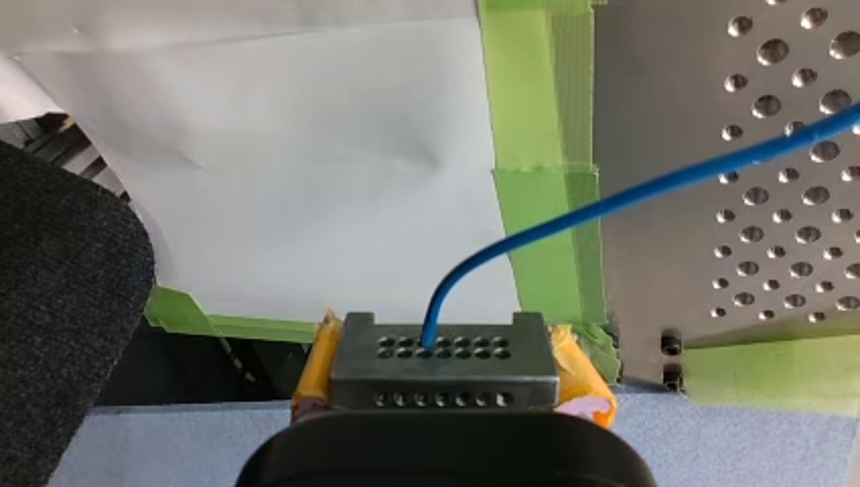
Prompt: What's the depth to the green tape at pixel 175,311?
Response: 45.0 cm.

